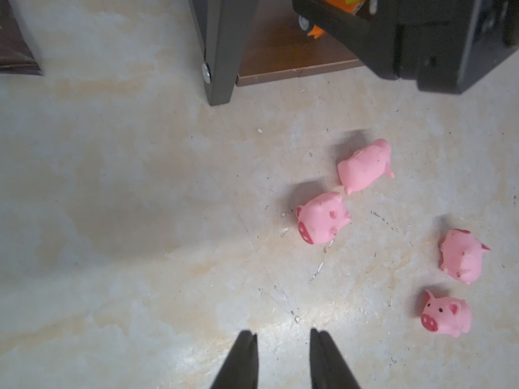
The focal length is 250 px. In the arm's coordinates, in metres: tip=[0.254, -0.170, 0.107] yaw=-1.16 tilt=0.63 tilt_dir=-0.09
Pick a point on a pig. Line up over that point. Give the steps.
Pig: at (447, 312)
Going straight down, the gripper lands at: (230, 272)
Error right in the image ≈ 0.178 m
Error up in the image ≈ -0.038 m
Image right, in the arm's axes = (cos(yaw), sin(yaw)) = (cos(-1.16), sin(-1.16)) = (0.399, -0.917)
Image up, in the arm's axes = (-sin(yaw), cos(yaw)) = (0.917, 0.399)
Move = error right × image right + error up × image up = 0.178 × (0.399, -0.917) + (-0.038) × (0.917, 0.399) = (0.036, -0.178) m
Target = tip + move = (0.254, -0.170) + (0.036, -0.178) = (0.290, -0.348) m
Distance to move = √(0.036² + (-0.178)²) = 0.182 m
Lined up before the move (within 0.02 m)? 0.182 ≥ 0.02, so no
